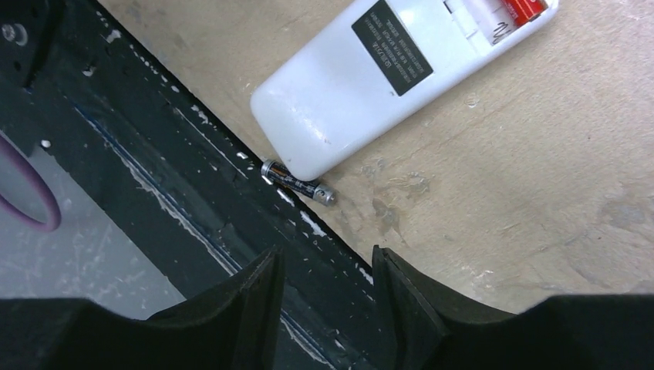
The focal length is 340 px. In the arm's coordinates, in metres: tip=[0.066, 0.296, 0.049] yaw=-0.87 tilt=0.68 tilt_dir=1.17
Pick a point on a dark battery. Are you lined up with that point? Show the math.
Dark battery: pixel (311, 189)
Going straight down, the gripper lands at: (353, 222)
Offset right in the picture ≈ -0.020 m
Offset up in the picture ≈ 0.020 m
Picture right, in the arm's axes = (cos(yaw), sin(yaw)) = (cos(-0.87), sin(-0.87)) = (0.645, -0.764)
Picture up, in the arm's axes = (-sin(yaw), cos(yaw)) = (0.764, 0.645)
Move = offset right * picture right + offset up * picture up = -0.020 * (0.645, -0.764) + 0.020 * (0.764, 0.645) = (0.002, 0.028) m
Target = tip + move = (0.066, 0.296) + (0.002, 0.028) = (0.068, 0.324) m
Length of the move = sqrt(0.002^2 + 0.028^2) = 0.028 m
Lined up (within 0.02 m)? 0.028 >= 0.02, so no
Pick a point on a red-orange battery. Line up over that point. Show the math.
Red-orange battery: pixel (523, 15)
Going straight down, the gripper lands at: (353, 222)
Offset right in the picture ≈ 0.071 m
Offset up in the picture ≈ 0.095 m
Picture right, in the arm's axes = (cos(yaw), sin(yaw)) = (cos(-0.87), sin(-0.87)) = (0.645, -0.764)
Picture up, in the arm's axes = (-sin(yaw), cos(yaw)) = (0.764, 0.645)
Move = offset right * picture right + offset up * picture up = 0.071 * (0.645, -0.764) + 0.095 * (0.764, 0.645) = (0.118, 0.007) m
Target = tip + move = (0.066, 0.296) + (0.118, 0.007) = (0.184, 0.303) m
Length of the move = sqrt(0.118^2 + 0.007^2) = 0.118 m
Lined up before the move (within 0.02 m)? 0.118 >= 0.02, so no
